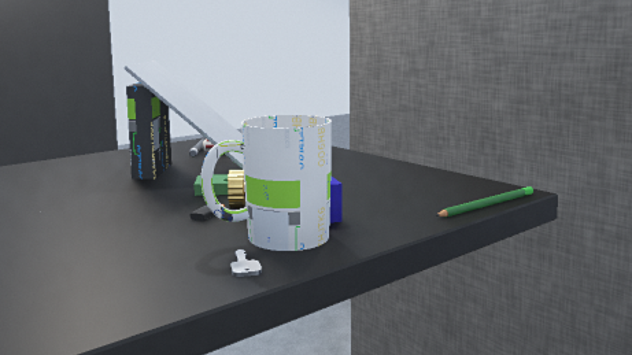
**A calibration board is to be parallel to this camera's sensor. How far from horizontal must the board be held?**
approximately 76 degrees

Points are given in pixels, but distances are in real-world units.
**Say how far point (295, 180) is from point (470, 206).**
approximately 207 millimetres

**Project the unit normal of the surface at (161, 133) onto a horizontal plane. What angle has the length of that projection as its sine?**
approximately 90 degrees

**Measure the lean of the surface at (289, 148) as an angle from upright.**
approximately 1 degree

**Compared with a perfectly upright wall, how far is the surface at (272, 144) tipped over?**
approximately 1 degree

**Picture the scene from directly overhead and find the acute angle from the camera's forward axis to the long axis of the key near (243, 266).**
approximately 14 degrees

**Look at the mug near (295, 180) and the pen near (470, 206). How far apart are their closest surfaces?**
approximately 110 millimetres

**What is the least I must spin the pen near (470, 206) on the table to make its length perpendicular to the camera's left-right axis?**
approximately 54 degrees

